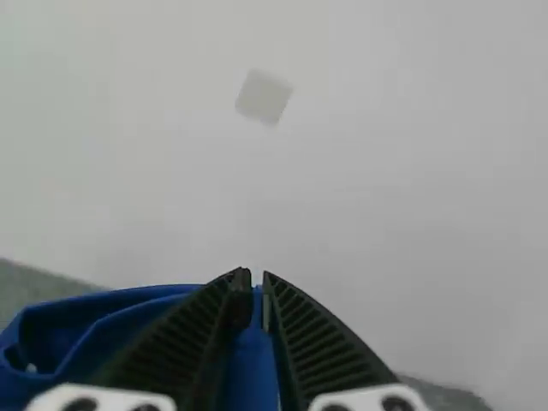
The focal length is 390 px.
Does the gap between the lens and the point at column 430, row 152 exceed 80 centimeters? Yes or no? no
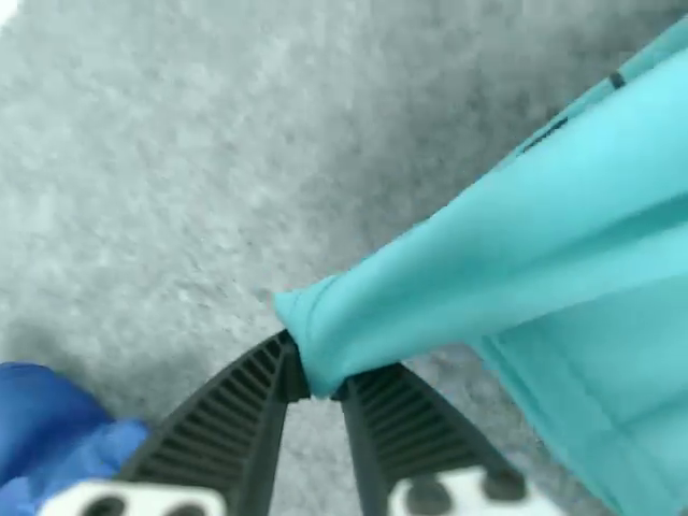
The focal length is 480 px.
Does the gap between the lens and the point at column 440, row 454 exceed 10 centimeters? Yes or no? no
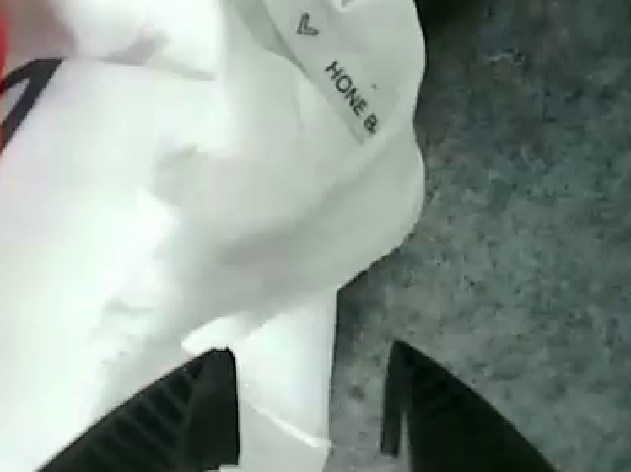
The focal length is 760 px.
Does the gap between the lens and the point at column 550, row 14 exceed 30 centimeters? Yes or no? no
